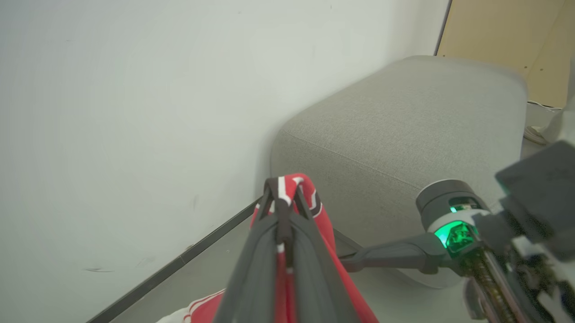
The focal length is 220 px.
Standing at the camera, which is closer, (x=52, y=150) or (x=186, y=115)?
(x=52, y=150)

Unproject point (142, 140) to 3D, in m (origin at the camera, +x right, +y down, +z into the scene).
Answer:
(-0.303, -0.033, 0.448)

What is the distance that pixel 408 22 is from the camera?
3.537ft

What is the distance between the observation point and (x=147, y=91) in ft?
1.375

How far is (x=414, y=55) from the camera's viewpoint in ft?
3.999

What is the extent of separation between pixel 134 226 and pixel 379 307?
24.88 inches

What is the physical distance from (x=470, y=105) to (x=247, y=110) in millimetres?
639

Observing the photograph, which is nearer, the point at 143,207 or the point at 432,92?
the point at 143,207

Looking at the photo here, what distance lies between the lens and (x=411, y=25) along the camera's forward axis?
112.0cm

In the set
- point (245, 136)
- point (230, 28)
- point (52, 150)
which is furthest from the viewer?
point (245, 136)

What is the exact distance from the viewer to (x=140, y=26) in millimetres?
370

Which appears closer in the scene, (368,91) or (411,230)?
(411,230)

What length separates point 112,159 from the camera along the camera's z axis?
0.423m

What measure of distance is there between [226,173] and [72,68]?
0.402 m

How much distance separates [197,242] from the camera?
670 millimetres

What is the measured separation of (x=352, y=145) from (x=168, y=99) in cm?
41.4

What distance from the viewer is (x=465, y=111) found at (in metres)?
0.595

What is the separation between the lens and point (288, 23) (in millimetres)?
581

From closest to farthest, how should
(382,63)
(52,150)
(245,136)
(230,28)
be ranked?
(52,150) < (230,28) < (245,136) < (382,63)

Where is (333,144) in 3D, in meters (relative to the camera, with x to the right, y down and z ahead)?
(0.111, -0.030, 0.529)

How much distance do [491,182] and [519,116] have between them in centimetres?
48.3

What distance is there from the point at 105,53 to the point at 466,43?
1.948m

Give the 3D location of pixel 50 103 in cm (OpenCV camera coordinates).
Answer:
(-37.9, -8.6, 32.7)
